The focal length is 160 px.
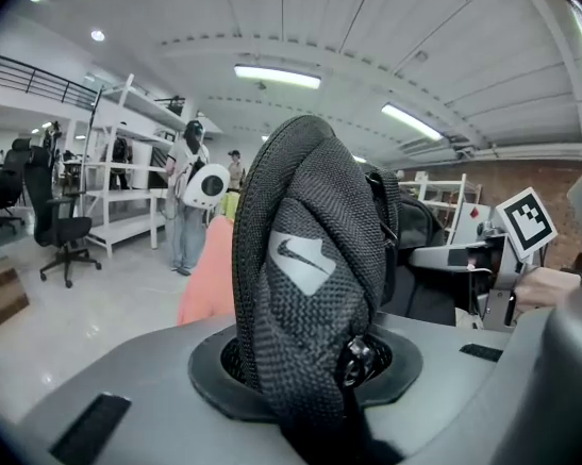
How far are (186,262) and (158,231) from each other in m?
1.366

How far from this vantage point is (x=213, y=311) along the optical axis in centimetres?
38.3

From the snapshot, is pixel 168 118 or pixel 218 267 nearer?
pixel 218 267

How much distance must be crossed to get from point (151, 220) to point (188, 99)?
117.24 inches

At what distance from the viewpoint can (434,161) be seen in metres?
3.061

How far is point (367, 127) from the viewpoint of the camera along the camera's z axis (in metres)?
3.166

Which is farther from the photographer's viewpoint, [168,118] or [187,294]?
[168,118]

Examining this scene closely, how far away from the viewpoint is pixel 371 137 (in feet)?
11.942

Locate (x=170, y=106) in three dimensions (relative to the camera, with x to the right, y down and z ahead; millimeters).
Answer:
(-4906, -4958, 4567)

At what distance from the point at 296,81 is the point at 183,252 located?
264.7 cm

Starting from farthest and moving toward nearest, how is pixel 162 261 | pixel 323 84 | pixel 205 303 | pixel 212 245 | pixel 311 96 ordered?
1. pixel 311 96
2. pixel 323 84
3. pixel 162 261
4. pixel 212 245
5. pixel 205 303

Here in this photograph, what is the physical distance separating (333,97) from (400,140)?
2.195 m

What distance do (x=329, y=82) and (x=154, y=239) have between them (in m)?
3.548

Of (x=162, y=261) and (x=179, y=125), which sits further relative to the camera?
(x=179, y=125)

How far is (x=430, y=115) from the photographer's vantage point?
184.8 centimetres

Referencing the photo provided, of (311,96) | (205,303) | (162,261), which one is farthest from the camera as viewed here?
(311,96)

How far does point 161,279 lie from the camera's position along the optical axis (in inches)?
54.69

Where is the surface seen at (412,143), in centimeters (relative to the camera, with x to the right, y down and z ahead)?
(299.4, -220.7, 304.5)

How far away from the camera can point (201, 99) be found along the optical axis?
2.992 metres

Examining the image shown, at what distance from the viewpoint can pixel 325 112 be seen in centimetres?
303.8

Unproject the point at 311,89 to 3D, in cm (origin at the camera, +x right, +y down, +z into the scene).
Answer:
(34.4, -261.1, 232.1)

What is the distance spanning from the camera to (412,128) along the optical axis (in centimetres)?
251.0

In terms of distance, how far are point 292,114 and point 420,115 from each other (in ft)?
9.435
